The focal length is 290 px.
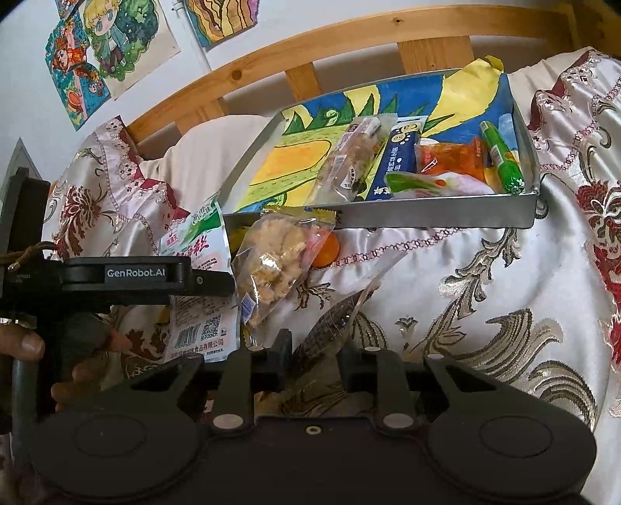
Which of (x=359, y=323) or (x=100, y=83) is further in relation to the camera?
(x=100, y=83)

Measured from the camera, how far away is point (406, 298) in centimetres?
18.1

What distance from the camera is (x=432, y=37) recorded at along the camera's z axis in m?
0.298

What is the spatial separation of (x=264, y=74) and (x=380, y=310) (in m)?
0.427

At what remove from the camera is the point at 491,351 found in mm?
103

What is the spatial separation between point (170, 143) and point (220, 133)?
0.186 m

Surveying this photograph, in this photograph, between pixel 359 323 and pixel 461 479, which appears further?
pixel 359 323

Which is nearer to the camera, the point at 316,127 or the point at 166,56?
the point at 316,127

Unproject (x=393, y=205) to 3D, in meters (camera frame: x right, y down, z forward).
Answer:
(0.058, -0.046, 0.203)

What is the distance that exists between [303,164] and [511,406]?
1.140 feet

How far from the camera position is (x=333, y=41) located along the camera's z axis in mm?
340

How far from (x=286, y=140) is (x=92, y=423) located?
0.442 m

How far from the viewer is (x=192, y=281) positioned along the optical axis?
16.2cm

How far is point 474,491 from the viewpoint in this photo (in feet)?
0.106

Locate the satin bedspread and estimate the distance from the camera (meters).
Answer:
(484, 291), 0.157 meters

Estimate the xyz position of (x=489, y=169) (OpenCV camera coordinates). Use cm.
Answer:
(14.0, -7.9, 19.1)

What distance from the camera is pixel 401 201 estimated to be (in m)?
0.196

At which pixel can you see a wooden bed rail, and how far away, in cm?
[310, 42], 34.8 cm

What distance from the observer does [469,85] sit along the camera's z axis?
26.8cm
